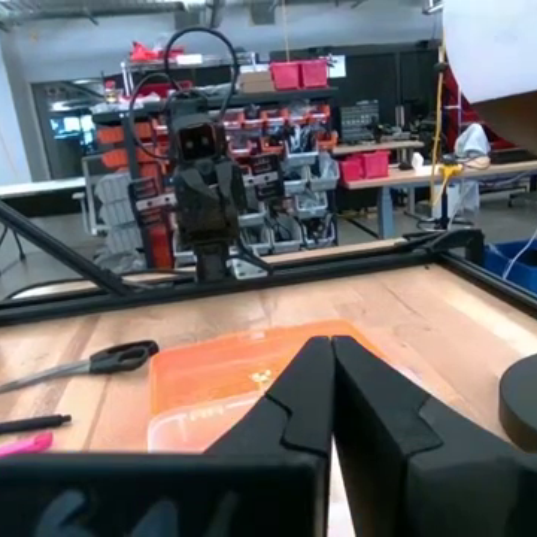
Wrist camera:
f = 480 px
Query: Which sideways direction, left or right, would not bring the gripper nearer to the black pen at (45, 422) as the camera sees it?
[A] right
[B] left
Result: [A]
Query: If this picture were projected onto a screen, which side would the black pen at (45, 422) be on for the audience in front: left or right?
[A] left
[B] right
Result: [A]
